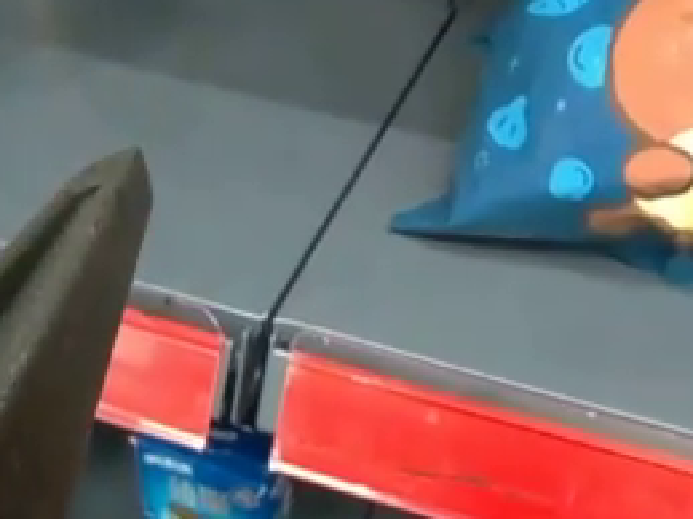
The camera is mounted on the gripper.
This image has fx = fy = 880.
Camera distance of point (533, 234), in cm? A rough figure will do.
31 centimetres
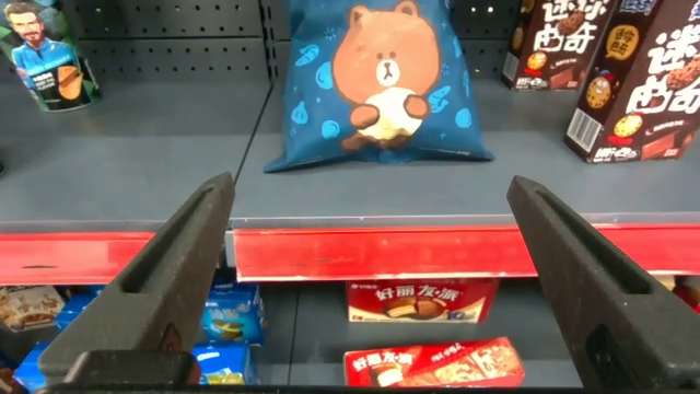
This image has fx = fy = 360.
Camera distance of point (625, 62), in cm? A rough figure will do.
28 centimetres
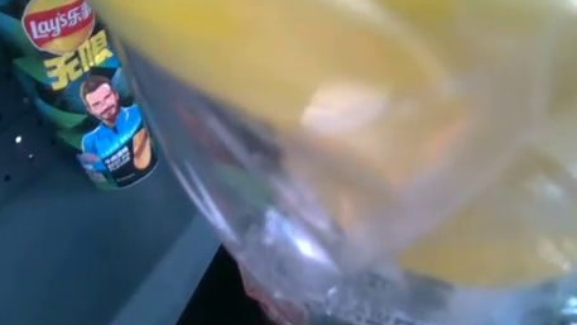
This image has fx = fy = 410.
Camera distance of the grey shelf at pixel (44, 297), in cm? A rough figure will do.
31 centimetres
